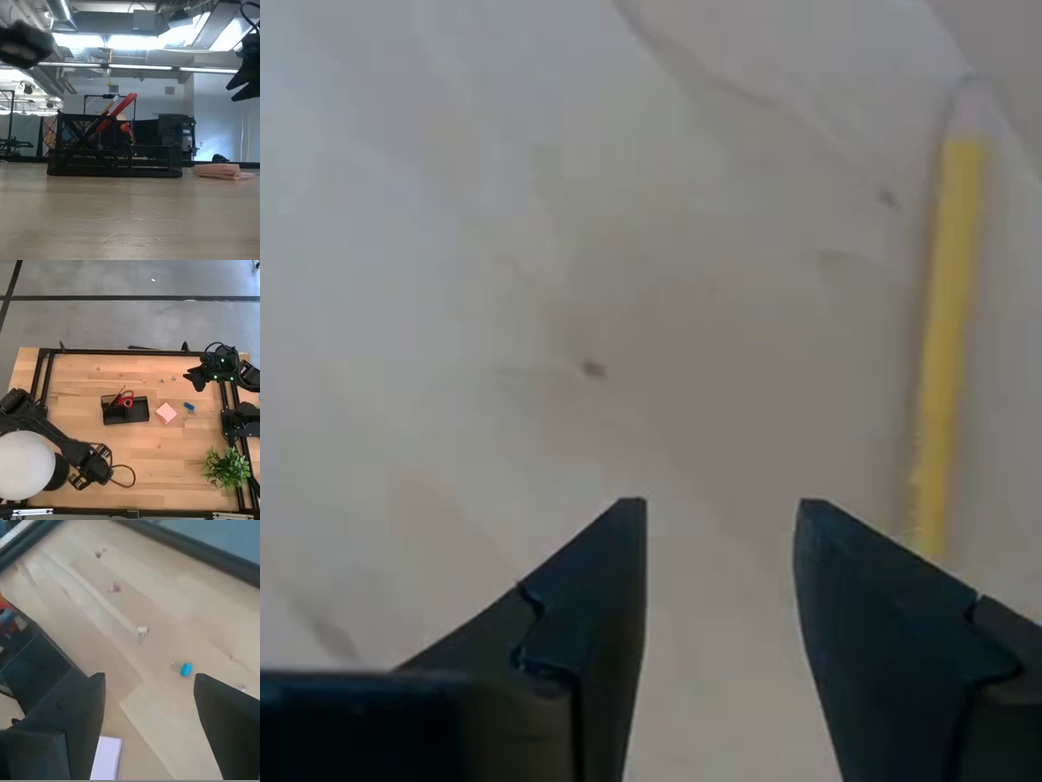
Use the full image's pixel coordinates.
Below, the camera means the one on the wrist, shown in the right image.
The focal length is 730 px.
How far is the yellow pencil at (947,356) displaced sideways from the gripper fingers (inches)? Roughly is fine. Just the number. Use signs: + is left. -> -2
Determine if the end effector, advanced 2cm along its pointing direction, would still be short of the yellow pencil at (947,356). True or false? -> true
